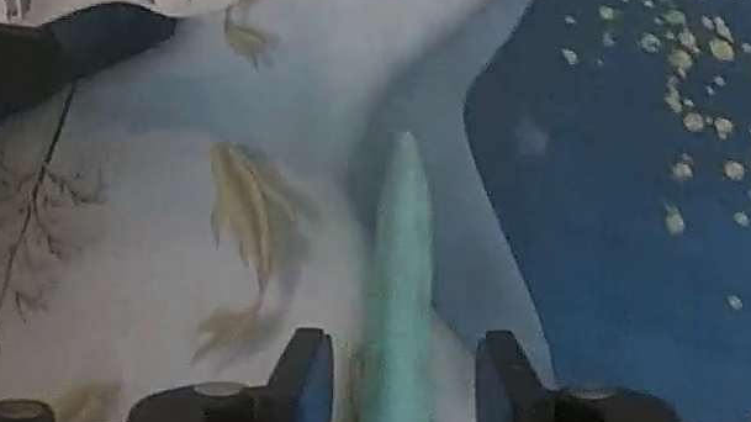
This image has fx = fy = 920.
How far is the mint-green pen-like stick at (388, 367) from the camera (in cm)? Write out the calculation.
Real size ≈ 1.6 cm
Edges: (353, 367), (435, 369)
Size in the image = √((435 - 353)² + (369 - 367)²) = 82 px
Distance from the camera = focal length × real size / size in the image = 920 × 1.6 / 82 = 18.0 cm
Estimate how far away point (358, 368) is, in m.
0.174
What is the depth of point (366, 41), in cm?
21.5
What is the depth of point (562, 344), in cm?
17.5
